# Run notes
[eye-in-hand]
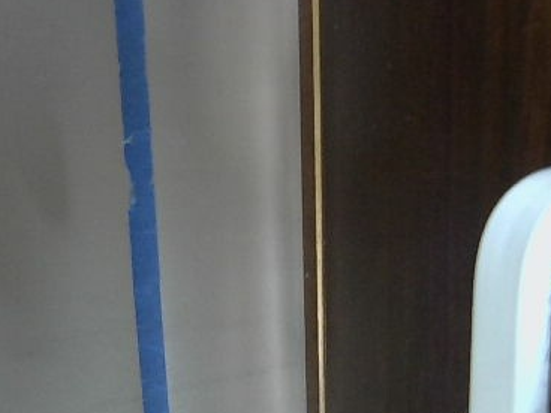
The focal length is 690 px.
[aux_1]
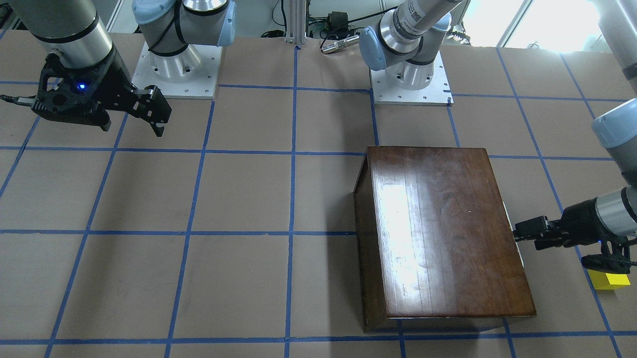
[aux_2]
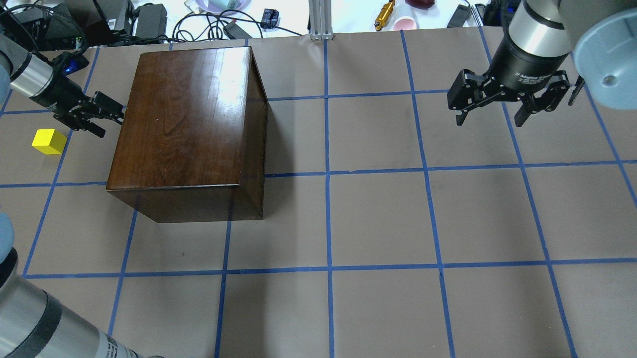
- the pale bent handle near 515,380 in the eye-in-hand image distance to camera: 121 mm
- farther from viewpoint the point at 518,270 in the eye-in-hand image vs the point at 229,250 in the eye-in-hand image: the point at 229,250 in the eye-in-hand image
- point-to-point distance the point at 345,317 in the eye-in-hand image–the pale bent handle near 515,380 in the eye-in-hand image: 134 mm
